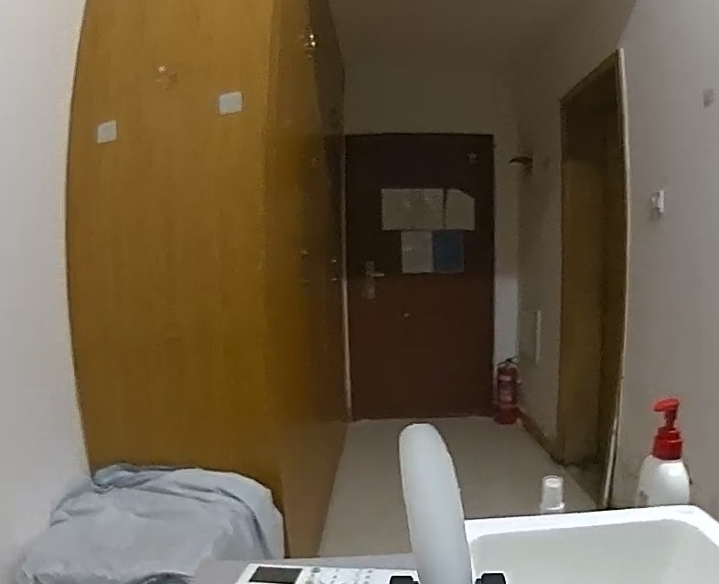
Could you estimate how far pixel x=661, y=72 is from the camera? Approximately 68.5 in.
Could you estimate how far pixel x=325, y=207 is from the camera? Approximately 115.4 in.
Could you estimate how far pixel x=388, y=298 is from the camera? Approximately 157.1 in.
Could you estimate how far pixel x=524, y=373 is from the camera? Approximately 145.8 in.
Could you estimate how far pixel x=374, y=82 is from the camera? Approximately 155.9 in.
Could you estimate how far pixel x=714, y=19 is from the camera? Approximately 53.3 in.
